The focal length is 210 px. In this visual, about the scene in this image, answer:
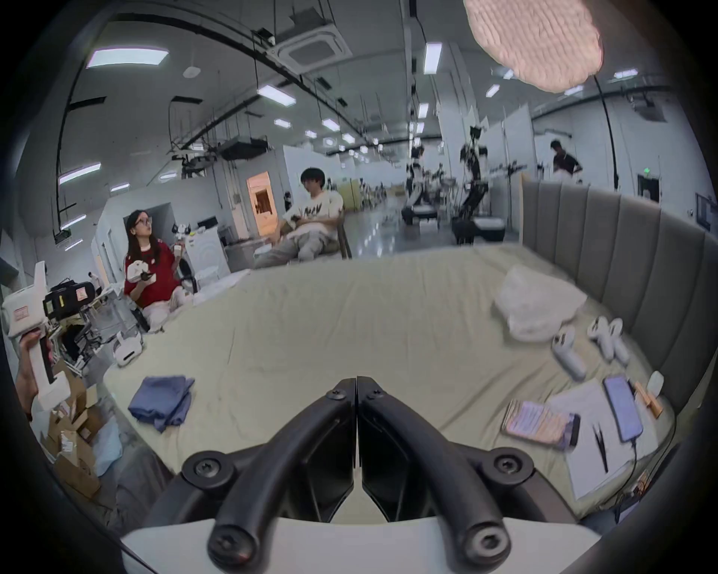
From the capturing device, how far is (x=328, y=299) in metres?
0.767

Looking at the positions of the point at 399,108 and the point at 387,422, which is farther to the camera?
the point at 399,108

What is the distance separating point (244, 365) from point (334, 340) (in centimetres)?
26.1

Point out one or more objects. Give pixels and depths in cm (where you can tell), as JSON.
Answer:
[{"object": "blue shirt", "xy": [163, 401]}, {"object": "plastic bag", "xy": [536, 306], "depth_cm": 41.1}, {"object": "grey headboard", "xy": [621, 264]}]

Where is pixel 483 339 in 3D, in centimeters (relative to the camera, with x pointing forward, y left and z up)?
(44.4, -29.6, -12.4)

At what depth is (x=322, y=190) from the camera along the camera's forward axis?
181.8cm

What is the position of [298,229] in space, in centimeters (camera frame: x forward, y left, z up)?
(167.0, 50.2, 48.2)

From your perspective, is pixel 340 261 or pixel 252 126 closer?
pixel 340 261

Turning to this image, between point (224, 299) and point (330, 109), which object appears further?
point (330, 109)

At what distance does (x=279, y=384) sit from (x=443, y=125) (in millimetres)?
6382

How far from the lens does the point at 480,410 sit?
0.292 m

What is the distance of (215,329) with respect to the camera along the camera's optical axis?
2.282ft

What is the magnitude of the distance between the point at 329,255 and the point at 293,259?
29.6cm

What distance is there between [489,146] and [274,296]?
419.4cm

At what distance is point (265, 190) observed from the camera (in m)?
6.561

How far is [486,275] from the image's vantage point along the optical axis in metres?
0.712

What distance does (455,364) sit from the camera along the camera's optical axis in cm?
40.2

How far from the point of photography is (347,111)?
571.2 centimetres
